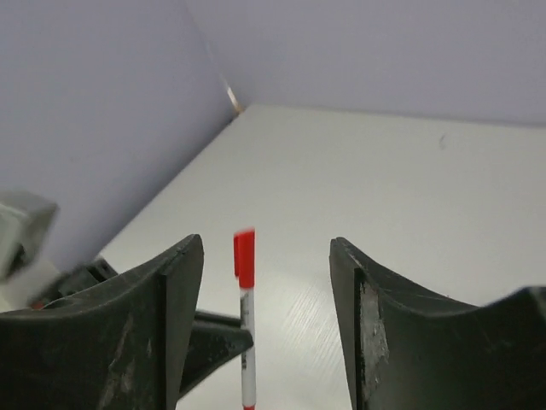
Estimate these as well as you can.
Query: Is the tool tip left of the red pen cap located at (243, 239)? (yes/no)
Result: No.
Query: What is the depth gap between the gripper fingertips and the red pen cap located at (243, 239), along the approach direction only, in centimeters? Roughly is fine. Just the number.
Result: 4
